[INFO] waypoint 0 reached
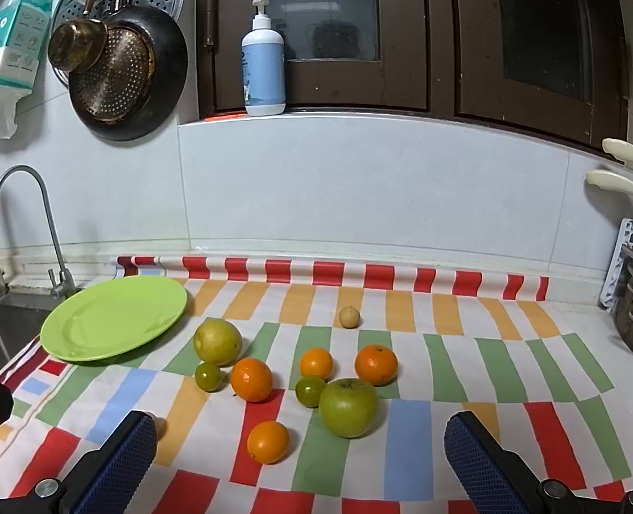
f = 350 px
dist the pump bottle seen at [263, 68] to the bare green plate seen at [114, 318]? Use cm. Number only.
41.1
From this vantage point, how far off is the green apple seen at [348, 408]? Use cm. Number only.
25.1
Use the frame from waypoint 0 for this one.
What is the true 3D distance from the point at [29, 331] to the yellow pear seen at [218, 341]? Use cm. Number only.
39.5
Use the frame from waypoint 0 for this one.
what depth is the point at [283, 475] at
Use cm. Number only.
22.8
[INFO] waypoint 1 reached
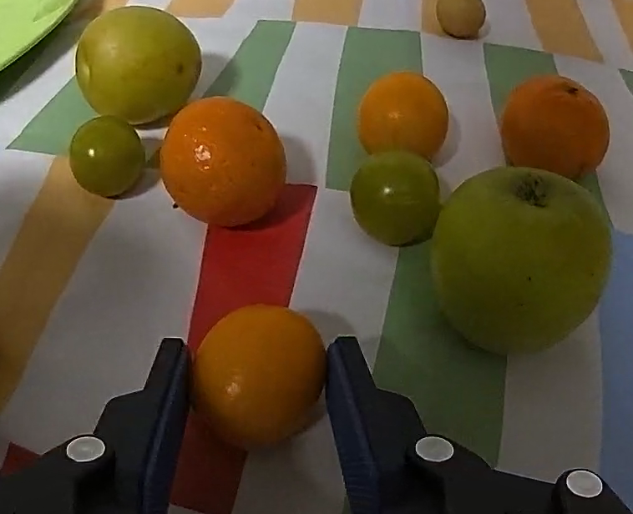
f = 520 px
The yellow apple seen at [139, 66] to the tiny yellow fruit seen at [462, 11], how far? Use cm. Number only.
15.9
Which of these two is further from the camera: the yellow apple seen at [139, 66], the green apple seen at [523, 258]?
yellow apple
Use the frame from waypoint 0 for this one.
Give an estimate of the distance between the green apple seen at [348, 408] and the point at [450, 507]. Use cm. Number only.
11.4
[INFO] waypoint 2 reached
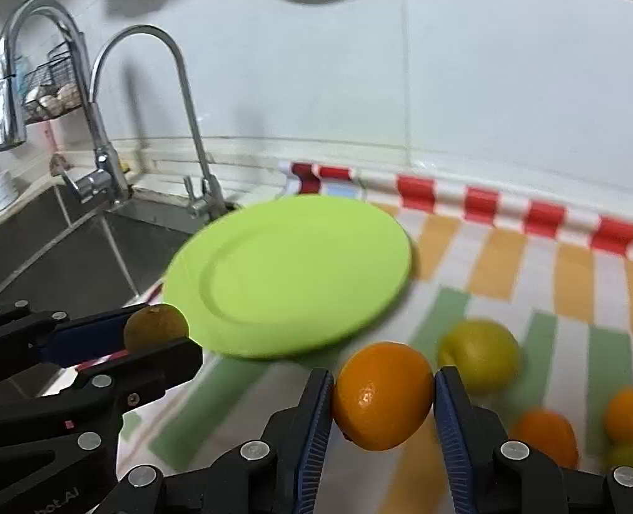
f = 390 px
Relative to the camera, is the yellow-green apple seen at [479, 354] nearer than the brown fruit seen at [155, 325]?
no
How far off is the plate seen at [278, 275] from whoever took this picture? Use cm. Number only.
34.4
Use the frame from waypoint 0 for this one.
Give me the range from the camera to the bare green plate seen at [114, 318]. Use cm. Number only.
42.7
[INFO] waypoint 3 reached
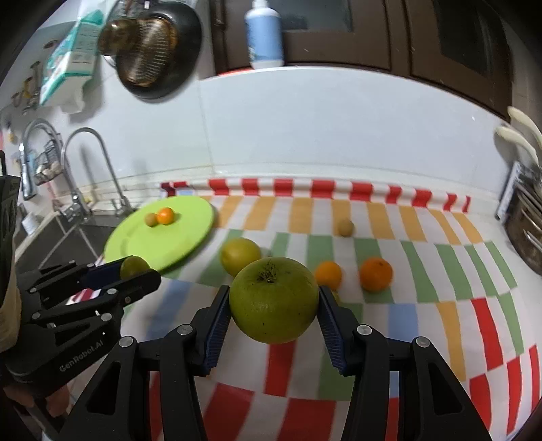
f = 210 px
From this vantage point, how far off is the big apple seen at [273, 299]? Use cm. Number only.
9.7
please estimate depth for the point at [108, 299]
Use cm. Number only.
9.2
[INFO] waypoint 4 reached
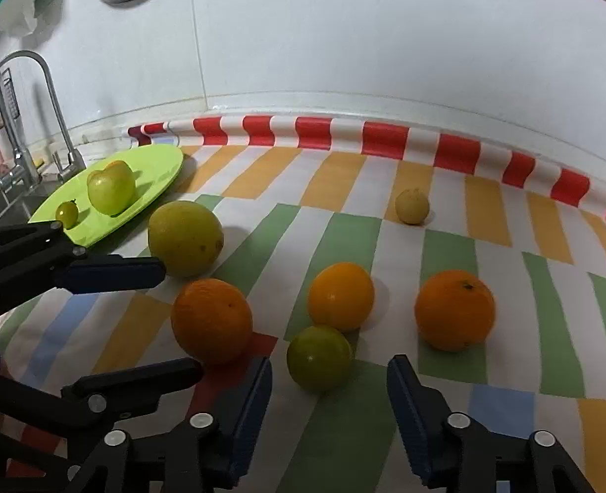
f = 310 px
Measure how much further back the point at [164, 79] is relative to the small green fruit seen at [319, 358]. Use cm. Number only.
22.9
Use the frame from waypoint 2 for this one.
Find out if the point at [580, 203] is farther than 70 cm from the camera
no
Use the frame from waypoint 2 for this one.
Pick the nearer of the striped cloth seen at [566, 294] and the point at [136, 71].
striped cloth seen at [566, 294]
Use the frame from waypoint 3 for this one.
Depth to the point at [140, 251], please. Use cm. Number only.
30.9
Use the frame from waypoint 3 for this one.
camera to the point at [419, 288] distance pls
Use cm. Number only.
21.8
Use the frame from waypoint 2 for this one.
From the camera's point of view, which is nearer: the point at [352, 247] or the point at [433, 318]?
point at [433, 318]
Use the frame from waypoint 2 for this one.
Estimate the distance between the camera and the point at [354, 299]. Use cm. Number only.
29.4
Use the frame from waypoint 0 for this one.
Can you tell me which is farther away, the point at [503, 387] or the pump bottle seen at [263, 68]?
pump bottle seen at [263, 68]
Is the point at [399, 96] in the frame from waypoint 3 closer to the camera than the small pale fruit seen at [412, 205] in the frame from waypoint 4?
no
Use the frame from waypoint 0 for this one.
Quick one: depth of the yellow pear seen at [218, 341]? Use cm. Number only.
33.3
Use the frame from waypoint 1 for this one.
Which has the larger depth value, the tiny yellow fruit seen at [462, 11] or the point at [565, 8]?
point at [565, 8]
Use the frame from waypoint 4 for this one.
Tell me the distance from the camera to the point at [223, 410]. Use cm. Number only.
7.7
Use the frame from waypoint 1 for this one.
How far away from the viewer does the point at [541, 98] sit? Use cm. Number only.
16.5
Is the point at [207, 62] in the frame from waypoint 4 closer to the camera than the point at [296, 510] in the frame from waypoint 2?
no
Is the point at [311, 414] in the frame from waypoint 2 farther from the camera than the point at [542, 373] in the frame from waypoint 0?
no
